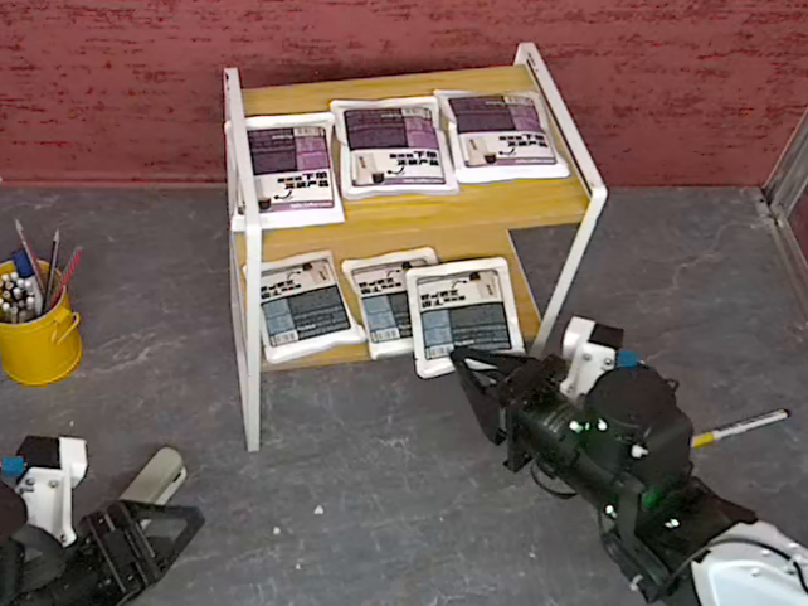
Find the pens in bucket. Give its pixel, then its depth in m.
(29, 287), 1.000 m
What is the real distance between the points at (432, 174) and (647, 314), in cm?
47.9
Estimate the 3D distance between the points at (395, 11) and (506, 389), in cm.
51.4
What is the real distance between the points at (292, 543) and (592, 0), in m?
0.690
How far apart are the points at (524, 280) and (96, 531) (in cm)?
49.9
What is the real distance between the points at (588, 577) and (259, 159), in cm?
52.5
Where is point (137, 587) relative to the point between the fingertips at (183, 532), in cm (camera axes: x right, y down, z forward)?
-1.8, 1.0, -10.1
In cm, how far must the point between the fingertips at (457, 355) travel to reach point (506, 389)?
10.6
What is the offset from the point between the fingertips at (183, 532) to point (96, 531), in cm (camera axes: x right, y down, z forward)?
-4.9, -2.7, -9.3
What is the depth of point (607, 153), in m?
1.236
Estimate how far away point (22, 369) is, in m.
1.043
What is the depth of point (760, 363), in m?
1.069
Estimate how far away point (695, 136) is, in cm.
120.7
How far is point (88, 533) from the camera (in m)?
0.648
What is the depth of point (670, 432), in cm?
62.3
